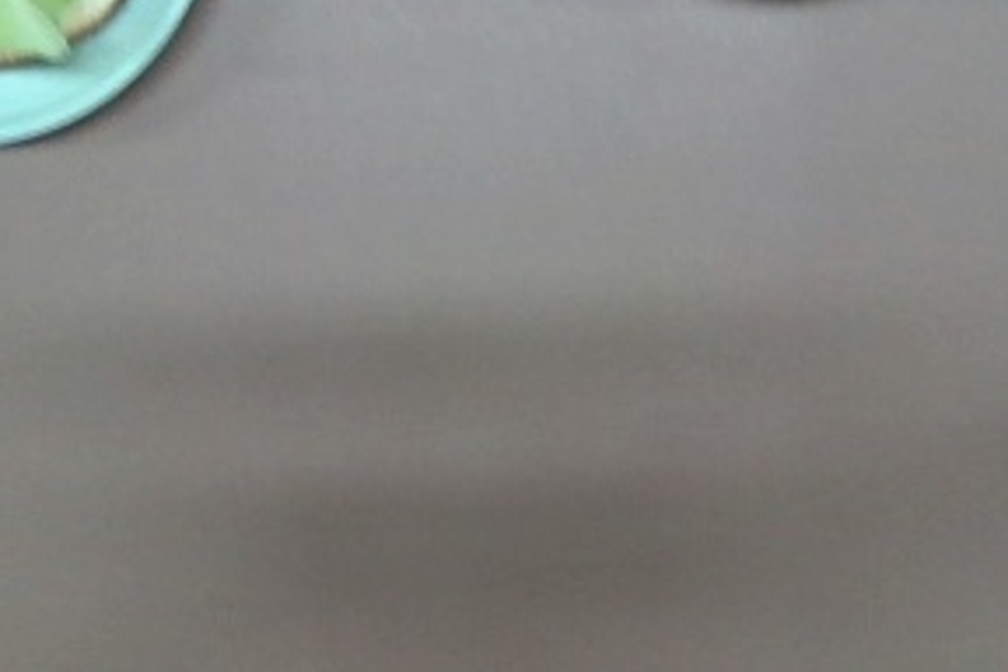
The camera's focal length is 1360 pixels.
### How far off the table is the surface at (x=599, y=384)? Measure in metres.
0.000 metres

